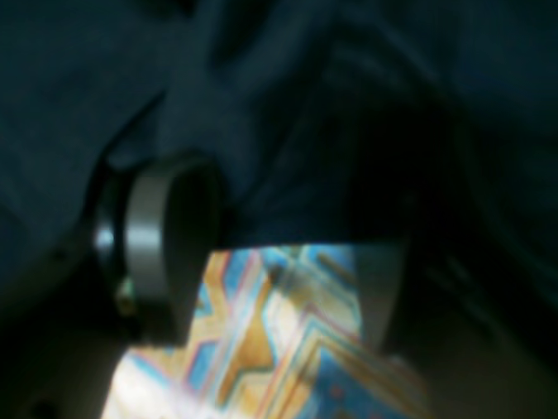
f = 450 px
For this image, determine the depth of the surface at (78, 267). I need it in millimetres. Its depth is about 77 mm.
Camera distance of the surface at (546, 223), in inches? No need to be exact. 3 in.
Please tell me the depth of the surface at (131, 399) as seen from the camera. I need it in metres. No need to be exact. Close to 0.17 m.
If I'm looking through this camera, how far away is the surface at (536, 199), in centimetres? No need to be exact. It's 9 cm away.
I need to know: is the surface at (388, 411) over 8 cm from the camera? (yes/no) yes
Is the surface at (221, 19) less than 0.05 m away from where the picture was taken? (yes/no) no
